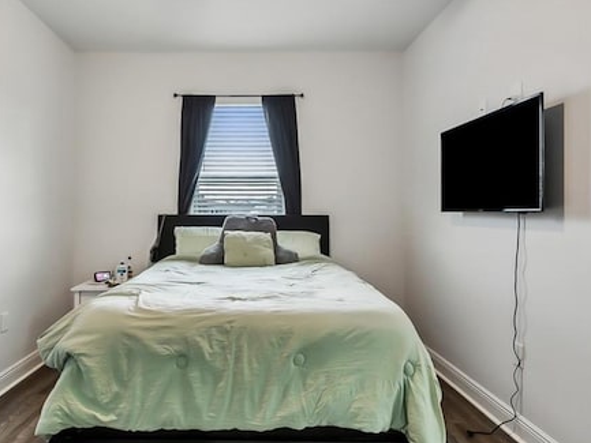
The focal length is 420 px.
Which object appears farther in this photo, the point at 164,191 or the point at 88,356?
the point at 164,191

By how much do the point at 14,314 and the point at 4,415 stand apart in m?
0.70

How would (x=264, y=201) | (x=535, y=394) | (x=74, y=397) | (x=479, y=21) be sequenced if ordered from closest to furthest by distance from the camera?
1. (x=74, y=397)
2. (x=535, y=394)
3. (x=479, y=21)
4. (x=264, y=201)

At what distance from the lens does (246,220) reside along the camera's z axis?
11.1 ft

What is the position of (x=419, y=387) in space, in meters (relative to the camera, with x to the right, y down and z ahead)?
(0.46, 0.62, 1.65)

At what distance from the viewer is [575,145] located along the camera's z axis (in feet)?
6.50

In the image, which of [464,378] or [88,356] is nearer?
[88,356]

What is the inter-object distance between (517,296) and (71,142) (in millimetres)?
3582

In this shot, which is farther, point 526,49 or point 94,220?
point 94,220

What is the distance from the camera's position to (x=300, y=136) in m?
3.89

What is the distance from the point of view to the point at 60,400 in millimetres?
1498

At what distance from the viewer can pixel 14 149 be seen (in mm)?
2676

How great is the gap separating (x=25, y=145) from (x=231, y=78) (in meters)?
1.84

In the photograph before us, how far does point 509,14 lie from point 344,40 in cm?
148

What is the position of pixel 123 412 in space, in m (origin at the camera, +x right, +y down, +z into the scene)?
(-0.66, 0.72, 1.54)

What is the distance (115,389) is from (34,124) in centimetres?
234

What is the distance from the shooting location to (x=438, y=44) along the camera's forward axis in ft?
10.6

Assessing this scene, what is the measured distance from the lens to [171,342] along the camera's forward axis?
5.17 feet

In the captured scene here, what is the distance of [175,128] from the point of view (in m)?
3.75

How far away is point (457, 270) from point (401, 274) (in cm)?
101

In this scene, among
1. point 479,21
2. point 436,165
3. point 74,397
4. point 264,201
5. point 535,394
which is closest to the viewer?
point 74,397

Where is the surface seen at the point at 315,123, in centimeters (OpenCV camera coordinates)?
(17, -91, 390)

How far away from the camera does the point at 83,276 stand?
3681 mm
